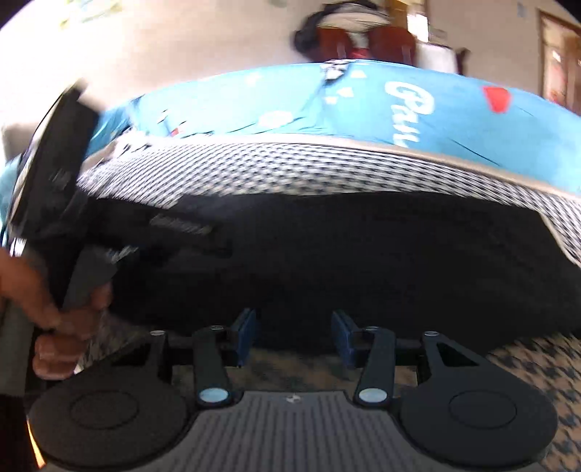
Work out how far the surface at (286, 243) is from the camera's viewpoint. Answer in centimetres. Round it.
27 centimetres
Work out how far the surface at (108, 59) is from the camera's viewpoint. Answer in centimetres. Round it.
77 centimetres
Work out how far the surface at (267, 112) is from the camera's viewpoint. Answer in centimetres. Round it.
56 centimetres
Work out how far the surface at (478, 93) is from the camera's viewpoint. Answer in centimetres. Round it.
34 centimetres
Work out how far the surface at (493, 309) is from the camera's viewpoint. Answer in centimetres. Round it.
17 centimetres
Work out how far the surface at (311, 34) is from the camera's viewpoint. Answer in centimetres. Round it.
138 centimetres
